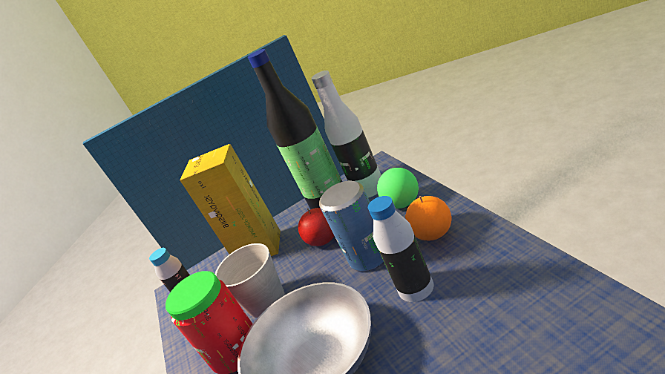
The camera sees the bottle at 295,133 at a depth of 78 centimeters.
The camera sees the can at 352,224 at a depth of 65 centimeters.
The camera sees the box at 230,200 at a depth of 76 centimeters.
